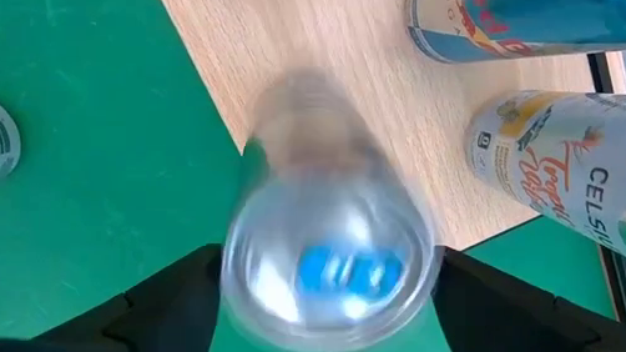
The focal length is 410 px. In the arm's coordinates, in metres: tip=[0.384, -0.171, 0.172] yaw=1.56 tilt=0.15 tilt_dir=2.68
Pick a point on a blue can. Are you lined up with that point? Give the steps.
Blue can: pixel (489, 11)
Spot straight below the gripper: (326, 261)
Gap right in the picture: about 0.063 m
Gap up in the picture: about 0.073 m
Picture right, in the arm's axes = (cos(yaw), sin(yaw)) = (cos(1.56), sin(1.56)) = (0.011, 1.000)
Picture up, in the arm's axes = (-sin(yaw), cos(yaw)) = (-1.000, 0.011)
Move = gap right * picture right + gap up * picture up = 0.063 * (0.011, 1.000) + 0.073 * (-1.000, 0.011) = (-0.072, 0.064) m
Goal = tip + move = (0.384, -0.171) + (-0.072, 0.064) = (0.312, -0.107) m
Length of the move = sqrt((-0.072)^2 + 0.064^2) = 0.096 m
Lined up (within 0.02 m)? 0.096 >= 0.02, so no
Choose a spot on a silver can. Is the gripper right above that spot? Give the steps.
Silver can: pixel (331, 260)
Spot straight below the gripper: (326, 261)
Gap right in the picture: about -0.003 m
Gap up in the picture: about 0.010 m
Picture right, in the arm's axes = (cos(yaw), sin(yaw)) = (cos(1.56), sin(1.56)) = (0.011, 1.000)
Picture up, in the arm's axes = (-sin(yaw), cos(yaw)) = (-1.000, 0.011)
Move = gap right * picture right + gap up * picture up = -0.003 * (0.011, 1.000) + 0.010 * (-1.000, 0.011) = (-0.010, -0.003) m
Goal = tip + move = (0.384, -0.171) + (-0.010, -0.003) = (0.374, -0.174) m
Length of the move = sqrt((-0.010)^2 + (-0.003)^2) = 0.010 m
Lined up (within 0.02 m)? 0.010 < 0.02, so yes
